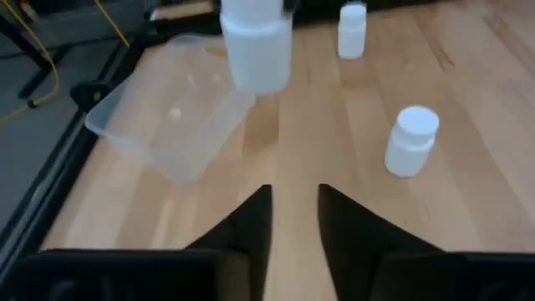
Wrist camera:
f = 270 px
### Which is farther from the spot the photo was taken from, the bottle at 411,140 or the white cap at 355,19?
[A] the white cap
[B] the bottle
A

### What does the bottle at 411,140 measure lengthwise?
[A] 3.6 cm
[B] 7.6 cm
B

